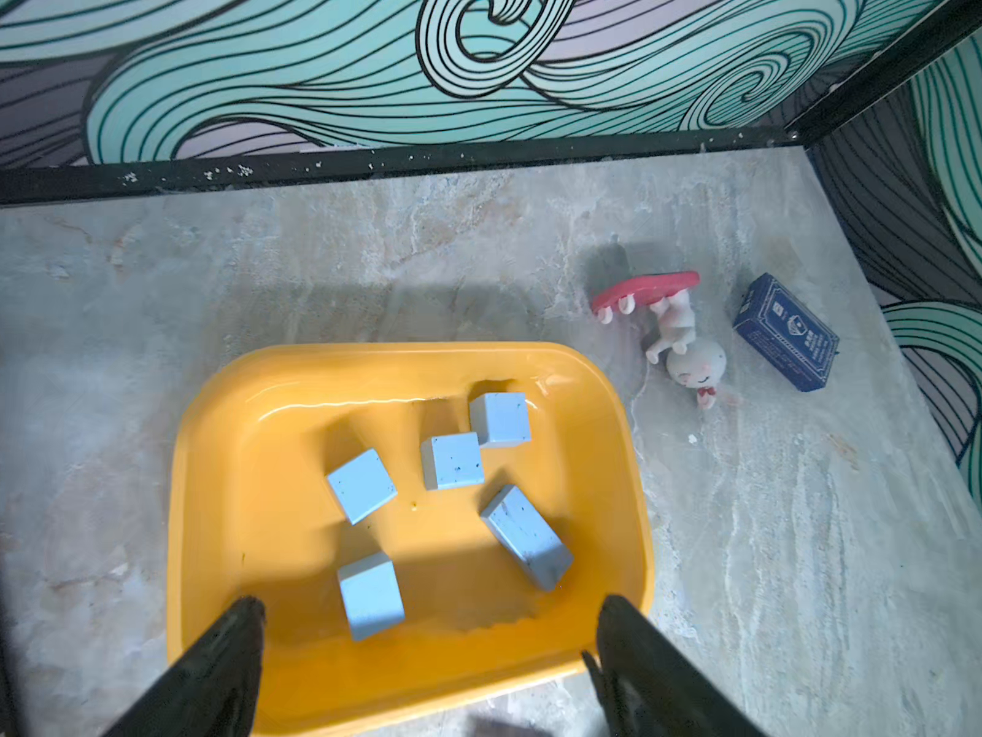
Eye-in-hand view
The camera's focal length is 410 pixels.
Q1. To center the gripper on the cube located at x=512, y=518, go left or right?
A1. right

Q2. What's the approach distance from the fingertips to the cube located at x=512, y=518?
A2. Approximately 14 cm.

